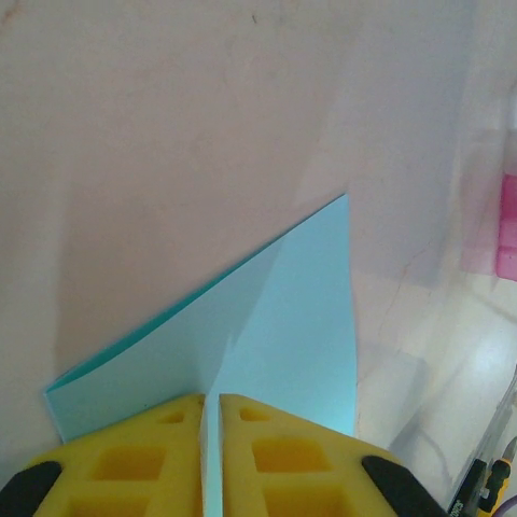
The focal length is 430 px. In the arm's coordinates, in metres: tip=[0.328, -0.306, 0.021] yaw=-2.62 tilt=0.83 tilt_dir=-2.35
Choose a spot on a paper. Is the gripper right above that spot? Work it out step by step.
Paper: pixel (265, 334)
Where the gripper would land: (199, 409)
Offset right in the image: about 0.023 m
Offset up in the image: about 0.011 m
Image right, in the arm's axes = (cos(yaw), sin(yaw)) = (cos(-2.62), sin(-2.62)) = (-0.867, -0.498)
Image up, in the arm's axes = (-sin(yaw), cos(yaw)) = (0.498, -0.867)
Move = offset right * image right + offset up * image up = 0.023 * (-0.867, -0.498) + 0.011 * (0.498, -0.867) = (-0.014, -0.021) m
Goal = tip + move = (0.328, -0.306) + (-0.014, -0.021) = (0.314, -0.327) m
Distance to move = sqrt((-0.014)^2 + (-0.021)^2) = 0.025 m
Lined up (within 0.02 m)? 0.025 >= 0.02, so no
